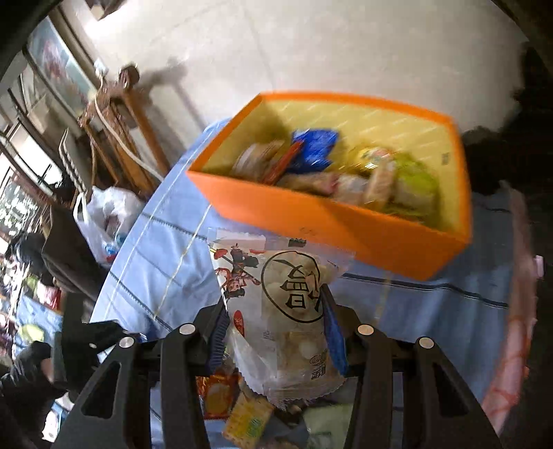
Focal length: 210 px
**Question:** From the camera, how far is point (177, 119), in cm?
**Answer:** approx. 57.4cm

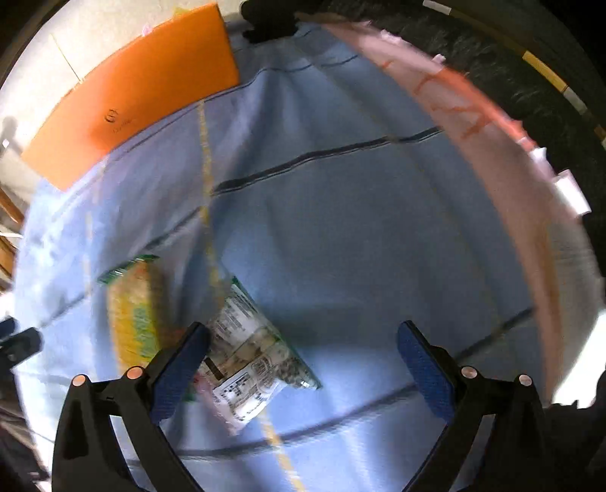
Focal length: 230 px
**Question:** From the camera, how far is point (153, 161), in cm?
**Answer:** approx. 18.4cm

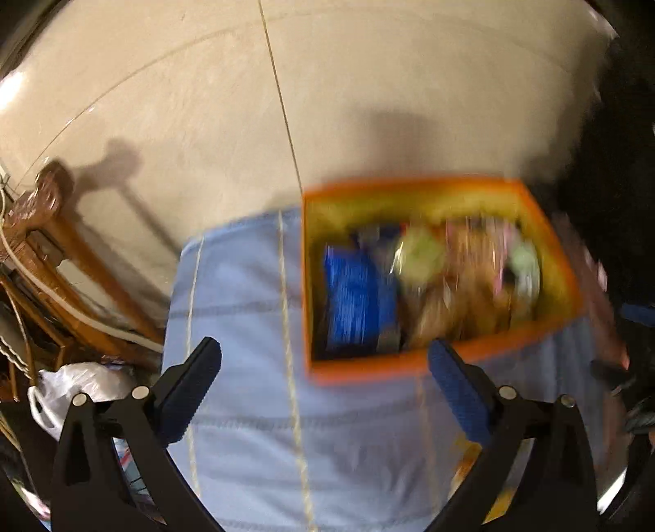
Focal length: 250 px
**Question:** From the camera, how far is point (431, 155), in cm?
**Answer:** approx. 33.0cm

